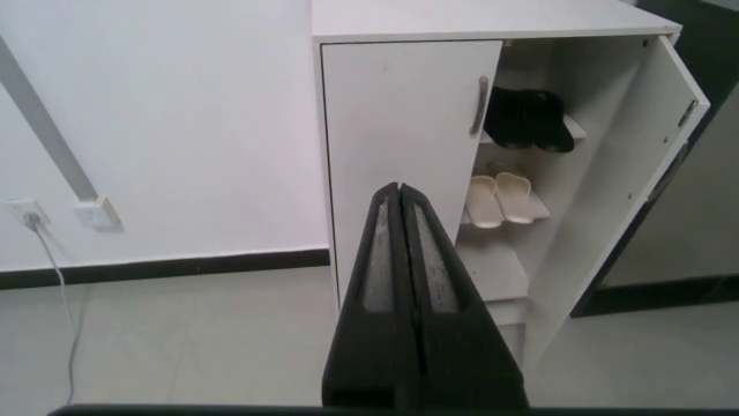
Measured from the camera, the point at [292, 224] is 104.7 cm away.
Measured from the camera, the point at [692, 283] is 103.1 cm away.
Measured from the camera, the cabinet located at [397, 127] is 55.9 cm away.
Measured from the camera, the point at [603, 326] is 105.1 cm away.
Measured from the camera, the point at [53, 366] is 93.9 cm away.
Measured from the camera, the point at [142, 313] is 103.9 cm away.
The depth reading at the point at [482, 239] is 106.5 cm.
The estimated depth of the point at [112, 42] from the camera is 69.7 cm.
